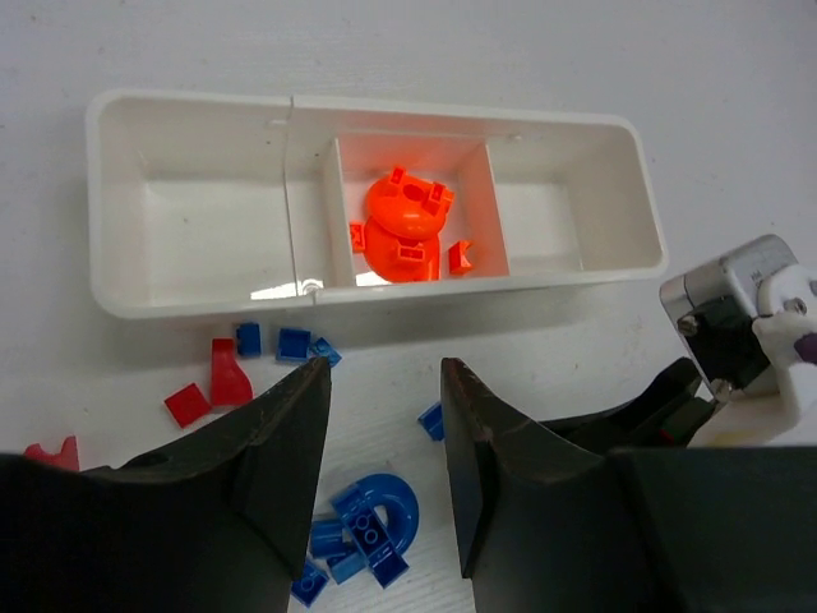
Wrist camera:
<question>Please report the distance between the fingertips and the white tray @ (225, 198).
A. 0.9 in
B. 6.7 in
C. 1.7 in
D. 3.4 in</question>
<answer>B. 6.7 in</answer>
